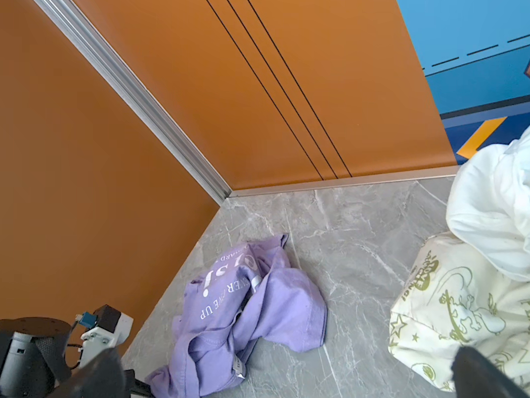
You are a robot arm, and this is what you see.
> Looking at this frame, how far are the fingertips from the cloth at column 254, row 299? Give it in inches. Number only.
16.0
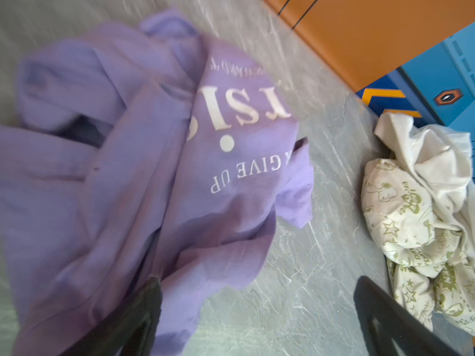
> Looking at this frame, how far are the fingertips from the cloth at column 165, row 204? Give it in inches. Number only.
3.2
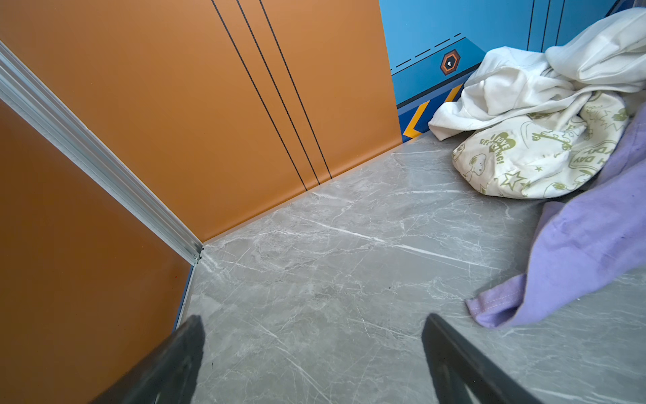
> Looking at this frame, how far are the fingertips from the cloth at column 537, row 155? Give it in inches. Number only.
14.2
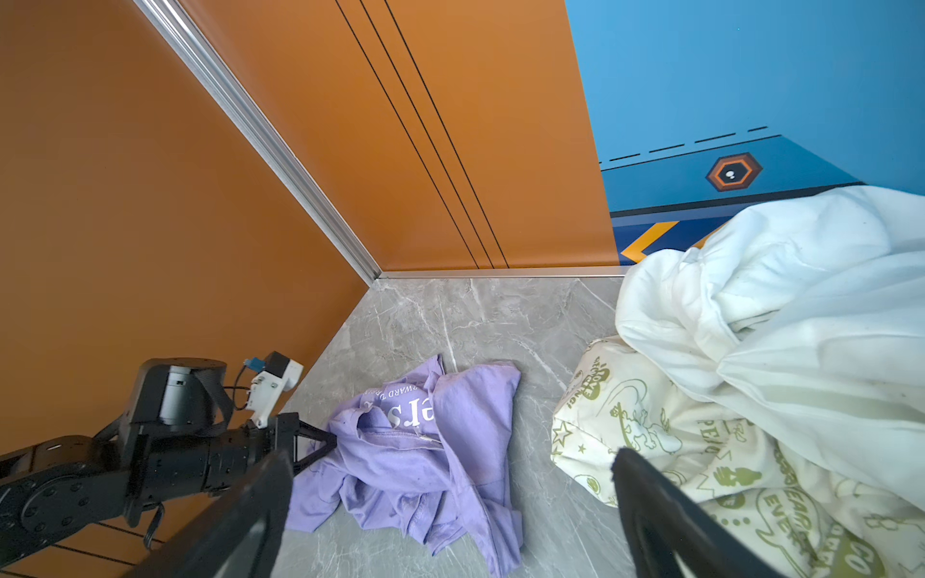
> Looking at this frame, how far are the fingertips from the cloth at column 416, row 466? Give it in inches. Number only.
13.1
